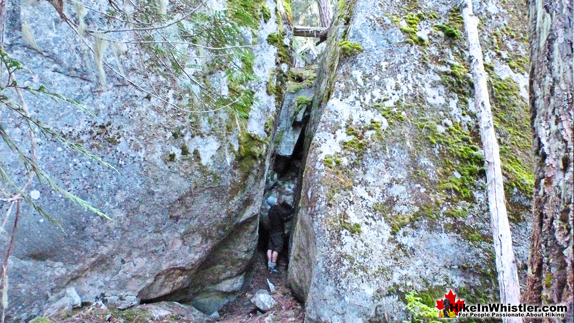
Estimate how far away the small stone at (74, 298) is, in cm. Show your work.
Edges: (68, 287), (79, 307)
Actual span ≈ 27.7 cm
Span in the image = sqrt((79 - 68)^2 + (307 - 287)^2) = 23 px
Focal length ≈ 350 px
Distance = focal length * actual span / span in the image = 350 * 27.7 / 23 = 421.5 cm
